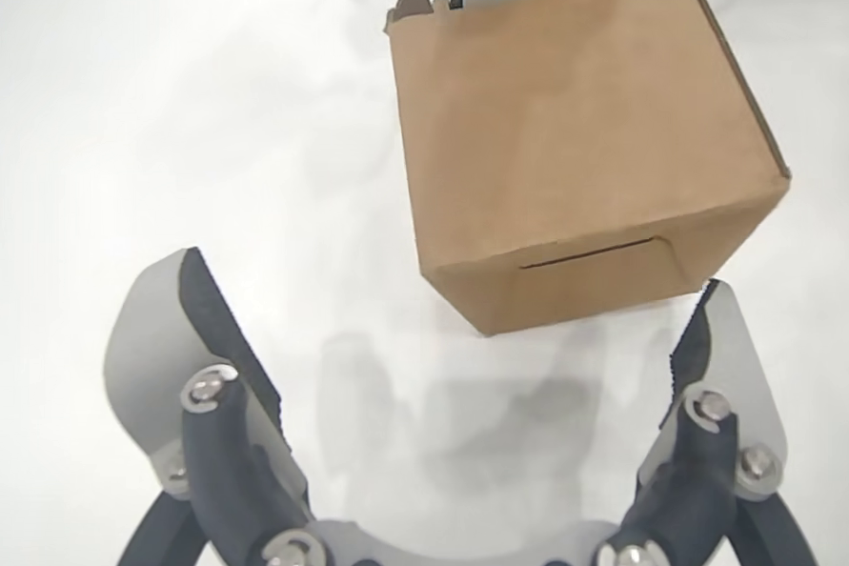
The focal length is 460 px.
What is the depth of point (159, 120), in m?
0.239
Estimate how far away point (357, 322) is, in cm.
18.3
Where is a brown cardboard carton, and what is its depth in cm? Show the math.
Location: (592, 154)
Edge pixels: (406, 163), (746, 86)
Size in the image = sqrt((746 - 406)^2 + (163 - 86)^2) = 349 px
Physical size: about 8.7 cm
Distance = focal length * physical size / size in the image = 460 * 8.7 / 349 = 11.5 cm
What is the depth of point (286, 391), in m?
0.173
